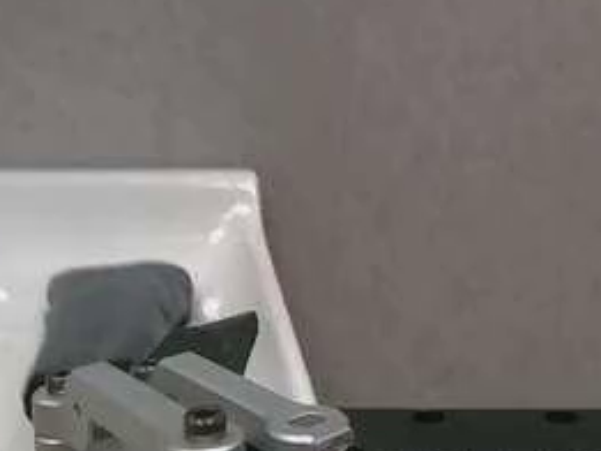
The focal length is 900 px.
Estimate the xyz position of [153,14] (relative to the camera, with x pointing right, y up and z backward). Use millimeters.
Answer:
(-116, 169, -730)

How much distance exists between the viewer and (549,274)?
91.1 centimetres

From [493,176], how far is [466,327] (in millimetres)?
166

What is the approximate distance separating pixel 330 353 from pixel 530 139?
28.4 centimetres

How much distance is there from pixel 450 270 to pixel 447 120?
6.18 inches

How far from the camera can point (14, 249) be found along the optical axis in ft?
2.433

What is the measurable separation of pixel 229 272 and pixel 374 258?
190mm

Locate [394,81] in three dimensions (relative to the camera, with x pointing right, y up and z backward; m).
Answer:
(0.084, 0.128, -0.792)

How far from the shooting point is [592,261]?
0.914 m

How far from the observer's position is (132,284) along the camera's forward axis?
0.651 metres

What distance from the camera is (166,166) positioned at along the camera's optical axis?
78.7 cm

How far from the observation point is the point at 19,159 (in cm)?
76.2

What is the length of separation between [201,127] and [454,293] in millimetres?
305

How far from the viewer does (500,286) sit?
906 millimetres

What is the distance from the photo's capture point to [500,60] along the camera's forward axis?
2.626 ft

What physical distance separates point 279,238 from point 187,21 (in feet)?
0.707

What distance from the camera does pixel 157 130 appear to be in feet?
2.534

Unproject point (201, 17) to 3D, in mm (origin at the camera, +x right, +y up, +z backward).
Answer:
(-79, 170, -737)
